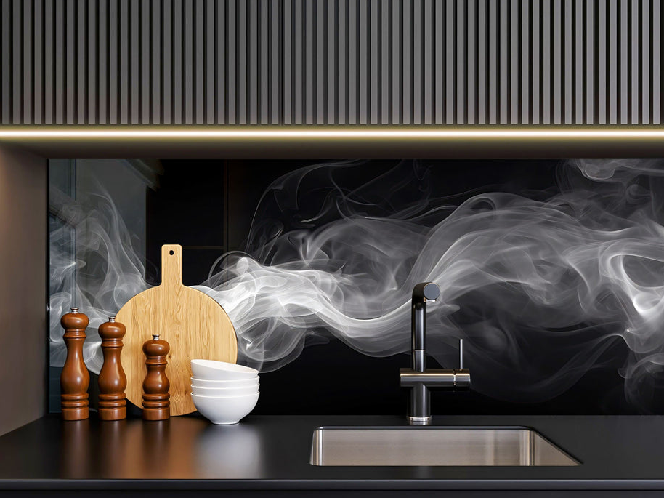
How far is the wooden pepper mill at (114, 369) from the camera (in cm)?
156.0
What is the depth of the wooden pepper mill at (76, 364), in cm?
155.1
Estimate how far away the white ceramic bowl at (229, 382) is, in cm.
147.9
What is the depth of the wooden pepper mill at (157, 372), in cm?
156.6
